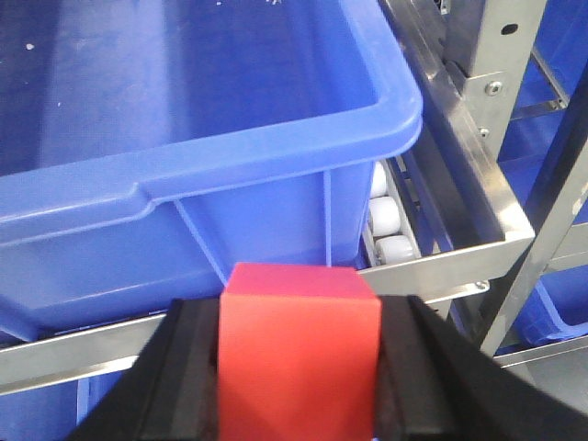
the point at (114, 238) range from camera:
22.2 cm
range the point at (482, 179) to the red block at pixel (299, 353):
27.8 cm
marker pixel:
not found
